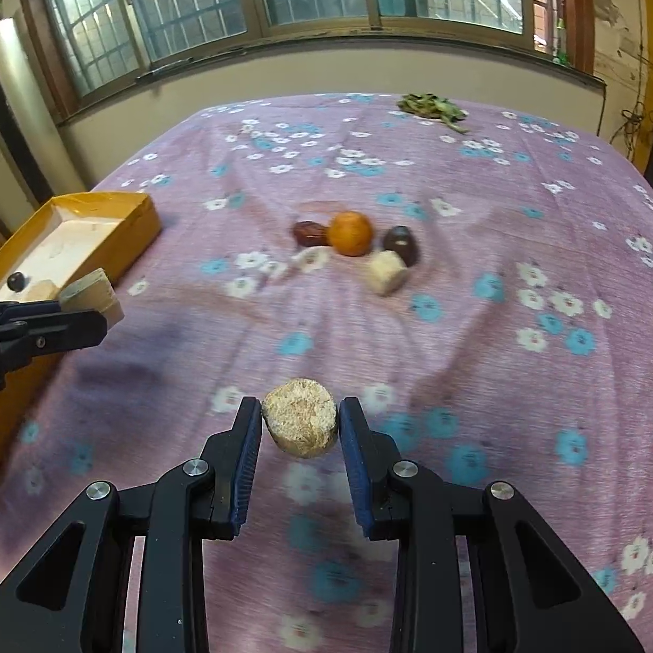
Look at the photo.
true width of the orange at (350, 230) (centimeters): 3.1
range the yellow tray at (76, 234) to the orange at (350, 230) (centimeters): 33.9
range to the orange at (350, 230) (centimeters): 20.5
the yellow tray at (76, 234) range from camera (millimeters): 331
